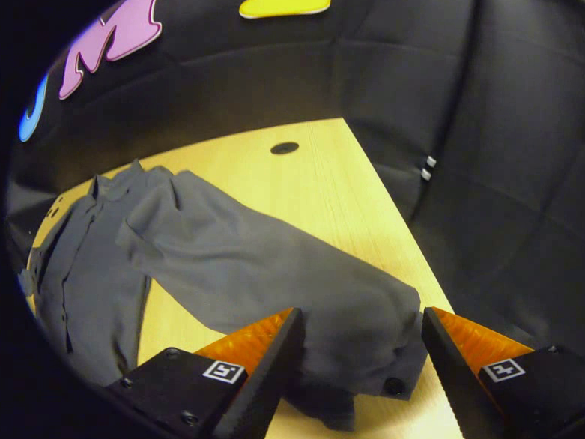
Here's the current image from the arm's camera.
What's the depth of point (x=255, y=159) in this frame? Roughly is fine.
roughly 457 millimeters
What depth does the camera see point (x=439, y=219) at? Roughly is fine.
roughly 552 millimeters
Compare the depth of point (x=168, y=141) and point (x=525, y=125). Which is farther?
point (x=168, y=141)
From this vantage point, how far off is point (x=455, y=130)? Roughly is fine.
roughly 422 millimeters
At what distance from the camera does point (x=496, y=289) appear? Roughly is fine.
roughly 406 millimeters
How far is point (x=321, y=203) from me, looking through this camera? Roughly is fine.
roughly 328 millimeters
Please give distance of point (x=255, y=159) from point (x=168, y=141). Roughly is fine.
roughly 308 millimeters
